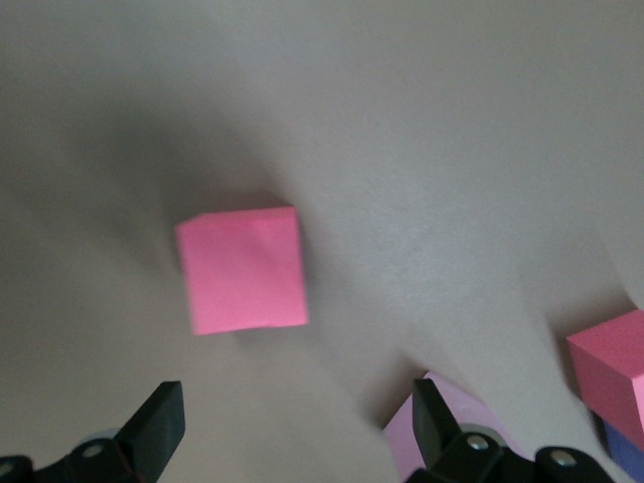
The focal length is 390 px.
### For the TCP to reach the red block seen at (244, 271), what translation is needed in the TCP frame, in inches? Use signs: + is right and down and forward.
(-1.2, -1.6, +1.5)

